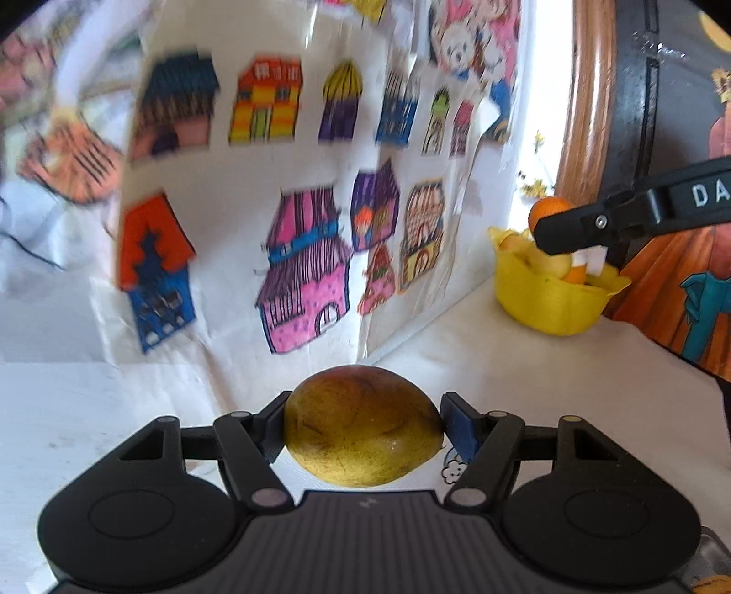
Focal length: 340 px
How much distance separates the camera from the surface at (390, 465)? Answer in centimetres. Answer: 10.6 centimetres
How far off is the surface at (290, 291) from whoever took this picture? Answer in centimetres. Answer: 21.4 centimetres
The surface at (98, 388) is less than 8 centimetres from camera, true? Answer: no
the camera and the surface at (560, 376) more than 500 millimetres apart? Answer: no
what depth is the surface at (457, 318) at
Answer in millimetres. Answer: 430 millimetres
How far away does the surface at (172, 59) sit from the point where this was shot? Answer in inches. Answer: 3.4 inches
